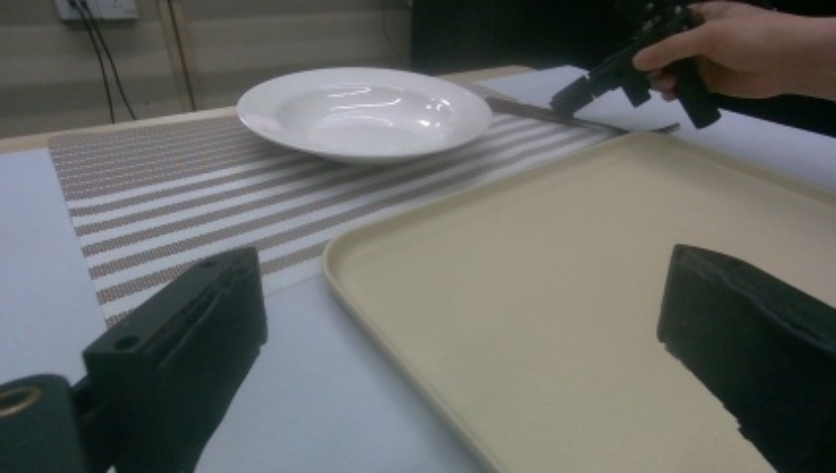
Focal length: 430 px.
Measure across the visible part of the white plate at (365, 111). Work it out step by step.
Real size ≈ 20.6 cm
Edge pixels: (237, 116), (491, 116)
Size in pixels = 491 - 237 = 254 px
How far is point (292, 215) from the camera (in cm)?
28.4
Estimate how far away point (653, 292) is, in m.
0.240
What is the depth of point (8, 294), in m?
0.210
